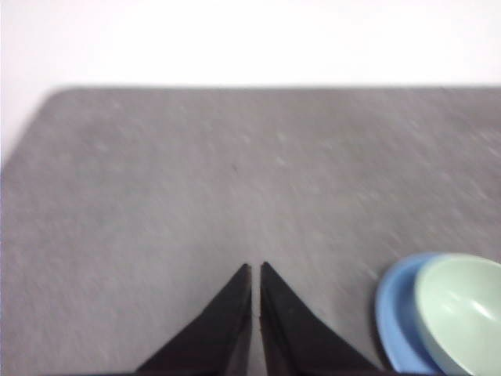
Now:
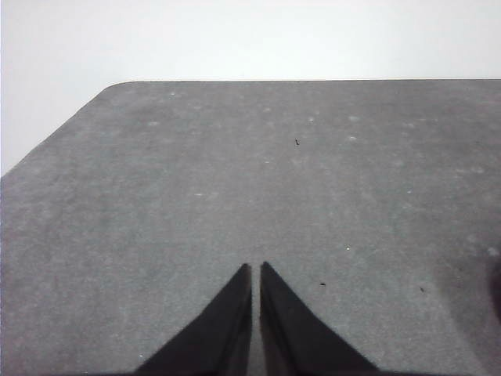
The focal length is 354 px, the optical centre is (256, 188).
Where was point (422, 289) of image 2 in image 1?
[322, 311]
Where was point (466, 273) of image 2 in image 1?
[353, 295]
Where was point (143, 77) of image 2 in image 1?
[83, 83]
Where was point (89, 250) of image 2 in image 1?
[65, 296]
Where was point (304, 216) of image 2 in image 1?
[240, 250]
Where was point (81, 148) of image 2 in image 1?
[34, 181]
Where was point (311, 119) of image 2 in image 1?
[246, 139]
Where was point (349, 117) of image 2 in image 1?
[279, 136]
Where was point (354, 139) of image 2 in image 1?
[282, 162]
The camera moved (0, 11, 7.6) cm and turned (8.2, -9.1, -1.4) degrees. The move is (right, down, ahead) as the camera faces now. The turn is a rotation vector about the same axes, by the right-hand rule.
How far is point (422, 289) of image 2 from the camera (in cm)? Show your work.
Match in image 1: (322, 311)
Lens distortion: small
Without the rotation = (322, 311) rotated by (-8.2, 9.1, 1.4) degrees = (385, 381)
Parallax in y = 381 - 289 = 92 px
Pixels from centre = 381 - 188 = 193 px
Depth = (focal length * move down - pixels from centre * move ahead) / parallax = (354 * 11 - 193 * 7.6) / 92 = (3894 - 1466.8) / 92 = 2427.2 / 92 = 26.4 cm
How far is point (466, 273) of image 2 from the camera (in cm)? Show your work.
Match in image 1: (353, 295)
Lens distortion: small
Without the rotation = (353, 295) rotated by (-8.2, 9.1, 1.4) degrees = (421, 365)
Parallax in y = 365 - 273 = 92 px
Pixels from centre = 365 - 188 = 177 px
Depth = (focal length * move down - pixels from centre * move ahead) / parallax = (354 * 11 - 177 * 7.6) / 92 = (3894 - 1345.2) / 92 = 2548.8 / 92 = 27.7 cm
